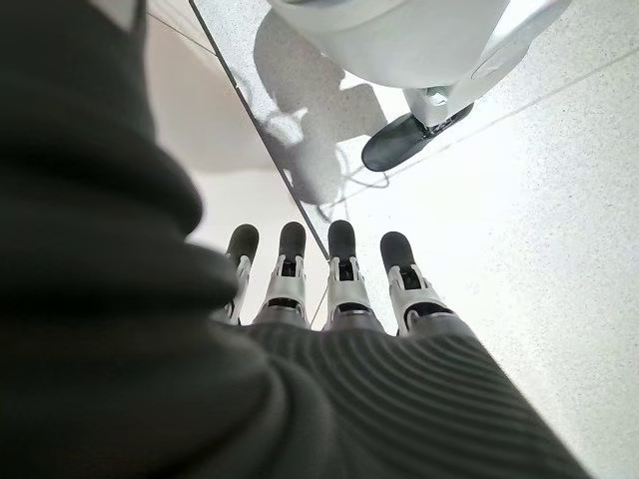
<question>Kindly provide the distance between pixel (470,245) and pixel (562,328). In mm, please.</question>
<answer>Around 202 millimetres, point to point.</answer>
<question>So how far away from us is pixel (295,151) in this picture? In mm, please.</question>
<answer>559 millimetres from the camera.</answer>
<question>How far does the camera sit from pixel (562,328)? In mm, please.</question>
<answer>It's roughly 493 millimetres from the lens.</answer>
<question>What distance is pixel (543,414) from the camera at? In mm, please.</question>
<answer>It's roughly 529 millimetres from the lens.</answer>
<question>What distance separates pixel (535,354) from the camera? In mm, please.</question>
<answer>That's 515 millimetres.</answer>
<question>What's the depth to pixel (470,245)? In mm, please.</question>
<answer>Somewhere near 513 millimetres.</answer>
